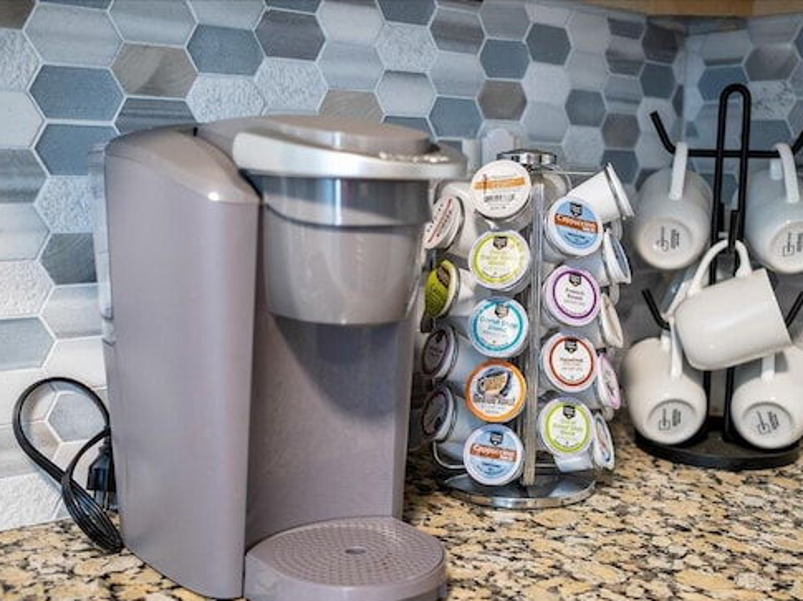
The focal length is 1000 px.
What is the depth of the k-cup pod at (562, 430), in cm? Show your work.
Edges: (565, 398), (565, 455)
True size ≈ 5.9 cm
Apparent size = 455 - 398 = 57 px
Distance = focal length × true size / apparent size = 1000 × 5.9 / 57 = 103.5 cm
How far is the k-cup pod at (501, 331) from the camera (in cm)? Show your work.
Edges: (498, 296), (498, 358)
True size ≈ 6.1 cm
Apparent size = 358 - 296 = 62 px
Distance = focal length × true size / apparent size = 1000 × 6.1 / 62 = 98.4 cm
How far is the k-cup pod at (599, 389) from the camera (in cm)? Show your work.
Edges: (610, 362), (589, 407)
True size ≈ 5.2 cm
Apparent size = √((610 - 589)² + (407 - 362)²) = 50 px
Distance = focal length × true size / apparent size = 1000 × 5.2 / 50 = 104.0 cm
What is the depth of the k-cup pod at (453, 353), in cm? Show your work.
Edges: (424, 340), (468, 376)
True size ≈ 6.0 cm
Apparent size = √((468 - 424)² + (376 - 340)²) = 57 px
Distance = focal length × true size / apparent size = 1000 × 6.0 / 57 = 105.3 cm
